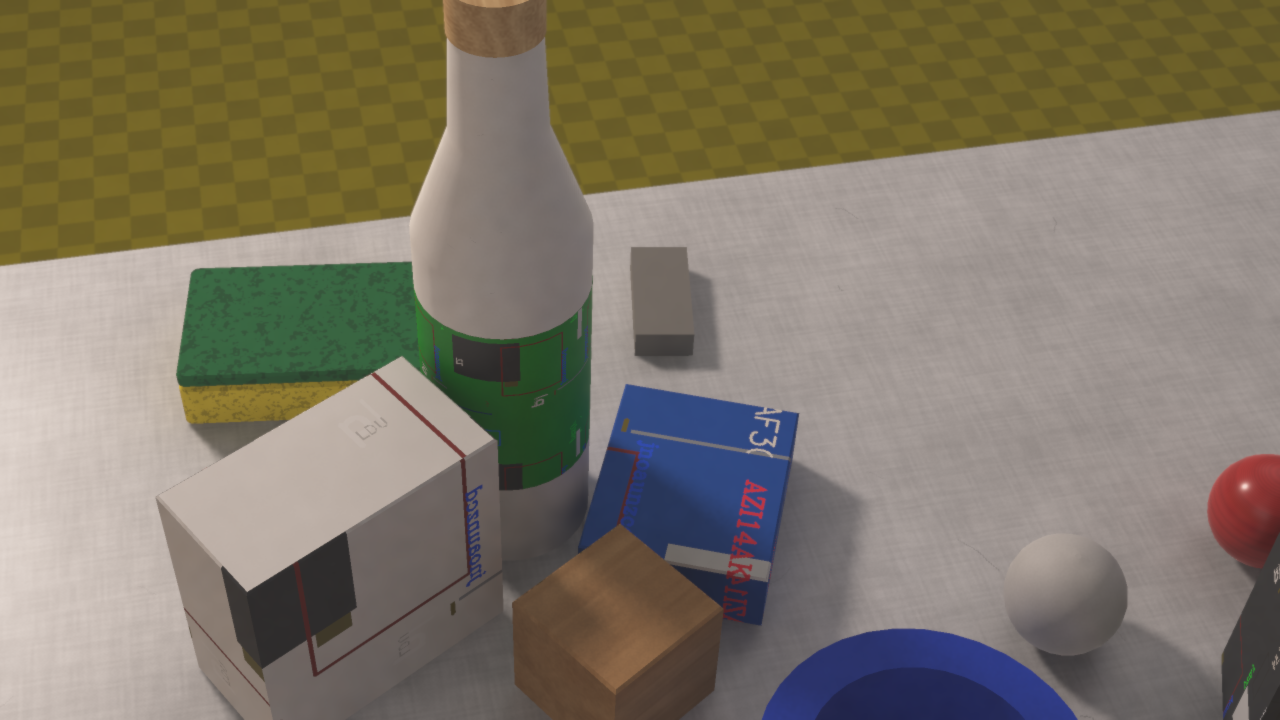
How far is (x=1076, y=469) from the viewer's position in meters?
0.675

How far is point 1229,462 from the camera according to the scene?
0.680m

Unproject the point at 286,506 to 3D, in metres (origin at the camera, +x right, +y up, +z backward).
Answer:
(-0.109, -0.045, -0.528)

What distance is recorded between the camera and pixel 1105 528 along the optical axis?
2.145 feet

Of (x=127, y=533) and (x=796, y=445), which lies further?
(x=796, y=445)

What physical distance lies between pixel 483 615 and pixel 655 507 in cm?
7.3

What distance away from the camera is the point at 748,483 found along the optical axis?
62.7 cm

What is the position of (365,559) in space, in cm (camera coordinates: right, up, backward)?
(-8.6, -6.3, -53.6)

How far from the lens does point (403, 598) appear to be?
564 millimetres

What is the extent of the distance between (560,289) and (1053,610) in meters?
0.203

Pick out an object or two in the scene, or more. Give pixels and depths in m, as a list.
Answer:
- ball [1065, 594]: 0.583 m
- block [616, 636]: 0.550 m

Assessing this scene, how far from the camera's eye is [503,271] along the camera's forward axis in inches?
20.98

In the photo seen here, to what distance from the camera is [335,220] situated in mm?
2034

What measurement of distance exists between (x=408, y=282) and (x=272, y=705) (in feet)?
0.686

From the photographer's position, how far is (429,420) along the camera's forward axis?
555 millimetres

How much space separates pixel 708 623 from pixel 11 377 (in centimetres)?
31.7

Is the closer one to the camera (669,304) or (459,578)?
(459,578)

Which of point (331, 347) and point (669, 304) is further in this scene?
point (669, 304)
